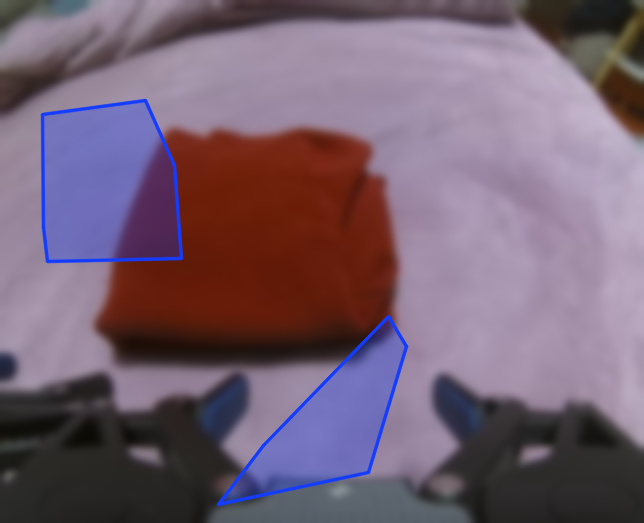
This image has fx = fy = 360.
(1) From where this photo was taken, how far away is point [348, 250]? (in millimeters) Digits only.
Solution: 260
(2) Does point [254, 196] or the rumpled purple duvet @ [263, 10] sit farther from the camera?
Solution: rumpled purple duvet @ [263, 10]
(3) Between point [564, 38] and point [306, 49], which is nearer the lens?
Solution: point [306, 49]
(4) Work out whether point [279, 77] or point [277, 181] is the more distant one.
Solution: point [279, 77]
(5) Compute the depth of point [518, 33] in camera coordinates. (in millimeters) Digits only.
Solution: 668
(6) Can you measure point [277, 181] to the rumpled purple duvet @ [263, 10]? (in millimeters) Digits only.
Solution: 717
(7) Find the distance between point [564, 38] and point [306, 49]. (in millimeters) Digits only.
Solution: 2304
